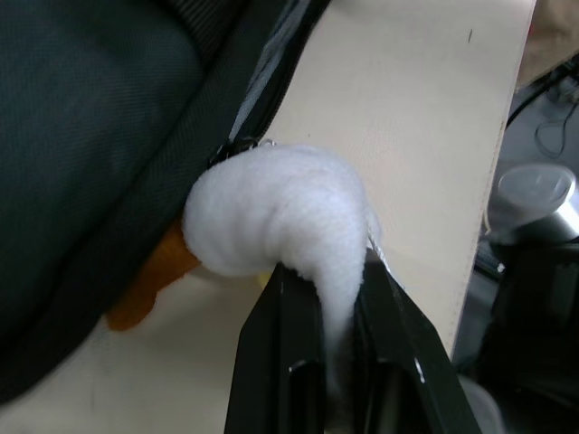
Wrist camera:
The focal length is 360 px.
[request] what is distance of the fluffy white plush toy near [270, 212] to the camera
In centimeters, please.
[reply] approx. 7.1 cm
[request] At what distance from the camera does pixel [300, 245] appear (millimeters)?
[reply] approx. 66 mm
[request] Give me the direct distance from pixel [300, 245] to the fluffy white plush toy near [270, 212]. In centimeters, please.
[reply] approx. 1.0 cm
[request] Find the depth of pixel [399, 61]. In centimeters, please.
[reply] approx. 14.8 cm
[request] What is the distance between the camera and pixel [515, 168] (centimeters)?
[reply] approx. 36.6 cm
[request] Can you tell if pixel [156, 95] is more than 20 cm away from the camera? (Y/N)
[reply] N
